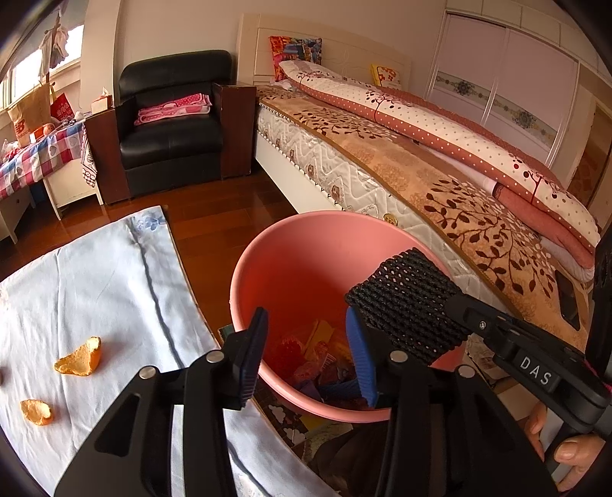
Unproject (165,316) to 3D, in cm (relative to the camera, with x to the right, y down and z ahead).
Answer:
(-12.5, 5.7, 17.5)

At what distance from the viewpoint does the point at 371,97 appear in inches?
29.47

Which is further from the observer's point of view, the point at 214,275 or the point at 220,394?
the point at 214,275

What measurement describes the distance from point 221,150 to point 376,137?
0.835 metres

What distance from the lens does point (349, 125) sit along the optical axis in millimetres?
690

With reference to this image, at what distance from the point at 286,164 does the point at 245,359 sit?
96.4 cm

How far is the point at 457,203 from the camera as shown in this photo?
1.353 ft

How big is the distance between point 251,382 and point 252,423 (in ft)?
0.303

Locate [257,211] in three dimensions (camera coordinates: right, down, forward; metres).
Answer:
(-0.238, -0.194, 1.105)

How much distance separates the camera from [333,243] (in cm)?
29.2

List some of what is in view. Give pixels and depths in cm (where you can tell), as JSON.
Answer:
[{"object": "pink bin", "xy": [290, 267], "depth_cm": 27.8}, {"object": "cloth-covered counter", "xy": [114, 275], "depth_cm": 19.2}, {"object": "smaller", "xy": [36, 412]}, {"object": "bed", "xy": [439, 183], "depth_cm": 46.5}]

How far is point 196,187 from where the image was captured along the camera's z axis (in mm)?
1171

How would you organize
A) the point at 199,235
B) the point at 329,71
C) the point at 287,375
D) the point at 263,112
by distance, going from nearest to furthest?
the point at 287,375 → the point at 199,235 → the point at 263,112 → the point at 329,71

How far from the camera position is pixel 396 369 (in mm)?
71

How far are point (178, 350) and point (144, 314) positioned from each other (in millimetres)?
54

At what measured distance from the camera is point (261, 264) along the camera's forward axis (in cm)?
23.0

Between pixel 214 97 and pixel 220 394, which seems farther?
pixel 214 97

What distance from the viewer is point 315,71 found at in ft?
3.666
